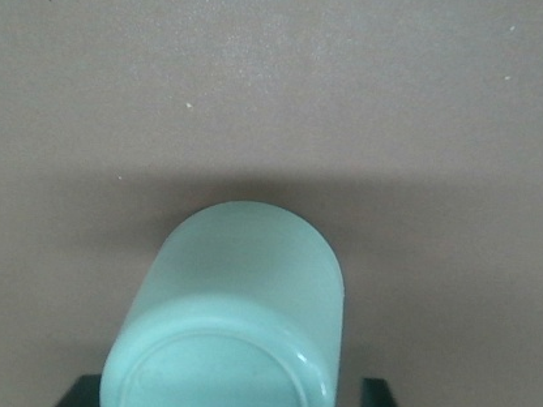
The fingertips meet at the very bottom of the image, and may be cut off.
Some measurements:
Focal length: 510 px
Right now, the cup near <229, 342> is 2.4 inches from the gripper tips.
